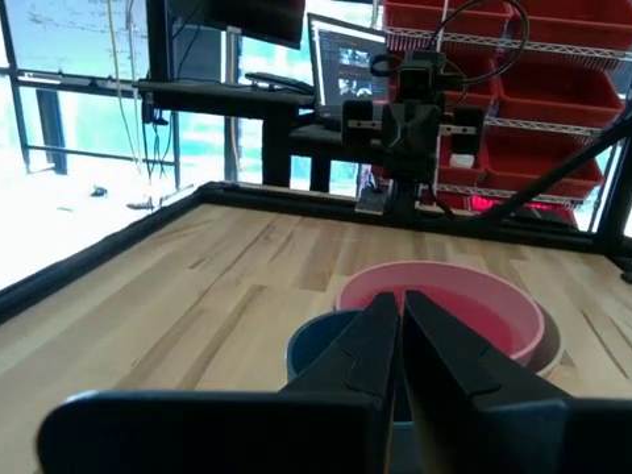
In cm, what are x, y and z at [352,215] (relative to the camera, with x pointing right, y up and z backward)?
(6.7, 3.9, -77.4)

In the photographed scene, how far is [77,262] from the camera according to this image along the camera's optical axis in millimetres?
512

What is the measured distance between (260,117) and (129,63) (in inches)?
107.34

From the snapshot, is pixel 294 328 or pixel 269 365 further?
pixel 294 328

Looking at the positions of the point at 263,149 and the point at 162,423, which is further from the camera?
the point at 263,149

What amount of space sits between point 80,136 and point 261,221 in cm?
360.2

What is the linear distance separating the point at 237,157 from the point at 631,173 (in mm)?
3064

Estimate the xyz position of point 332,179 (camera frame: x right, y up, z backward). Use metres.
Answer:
(0.047, 0.156, -1.169)

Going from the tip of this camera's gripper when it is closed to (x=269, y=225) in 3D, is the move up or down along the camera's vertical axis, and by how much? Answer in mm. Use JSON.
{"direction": "up", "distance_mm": 39}

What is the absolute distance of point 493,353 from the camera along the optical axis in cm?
6.8

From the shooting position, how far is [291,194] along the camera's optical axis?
85.3 cm

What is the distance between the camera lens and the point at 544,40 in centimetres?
200.5

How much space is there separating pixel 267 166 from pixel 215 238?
0.523 m

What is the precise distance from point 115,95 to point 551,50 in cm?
314.2

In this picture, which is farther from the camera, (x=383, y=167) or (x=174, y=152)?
(x=174, y=152)

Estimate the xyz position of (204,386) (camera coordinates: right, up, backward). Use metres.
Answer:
(-0.089, -0.120, -0.351)

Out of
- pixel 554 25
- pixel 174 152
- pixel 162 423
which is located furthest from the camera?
pixel 174 152

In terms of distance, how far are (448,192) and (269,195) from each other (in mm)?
1552

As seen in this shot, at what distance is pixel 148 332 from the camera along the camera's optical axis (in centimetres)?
41.6

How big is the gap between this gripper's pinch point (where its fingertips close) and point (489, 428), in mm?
57

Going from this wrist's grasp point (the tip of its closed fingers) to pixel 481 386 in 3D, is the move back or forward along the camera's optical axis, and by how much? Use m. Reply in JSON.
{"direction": "back", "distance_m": 0.049}

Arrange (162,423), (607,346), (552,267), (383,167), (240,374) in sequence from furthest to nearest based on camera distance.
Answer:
(383,167) > (552,267) > (607,346) > (240,374) > (162,423)

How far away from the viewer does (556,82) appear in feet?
7.055

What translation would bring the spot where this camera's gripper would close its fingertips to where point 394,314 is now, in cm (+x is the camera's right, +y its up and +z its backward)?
(-0.4, 0.4, 2.0)

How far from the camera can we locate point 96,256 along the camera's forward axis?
0.541 meters

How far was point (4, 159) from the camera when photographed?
3.879 meters

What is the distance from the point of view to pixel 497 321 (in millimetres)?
328
